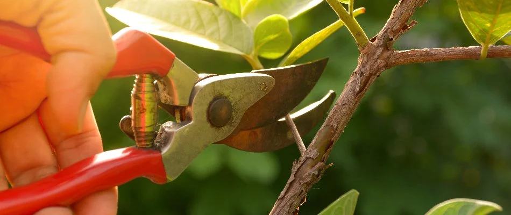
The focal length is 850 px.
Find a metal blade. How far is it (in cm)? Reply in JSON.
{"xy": [280, 129], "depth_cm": 43.1}
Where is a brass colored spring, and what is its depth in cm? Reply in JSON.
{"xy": [144, 110], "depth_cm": 37.8}
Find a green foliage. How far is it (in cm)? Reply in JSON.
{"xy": [314, 41], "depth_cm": 42.3}
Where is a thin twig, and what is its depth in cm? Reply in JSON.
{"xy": [295, 134], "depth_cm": 42.1}
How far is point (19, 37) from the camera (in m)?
0.34
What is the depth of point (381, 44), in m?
0.40
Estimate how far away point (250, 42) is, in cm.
42.7
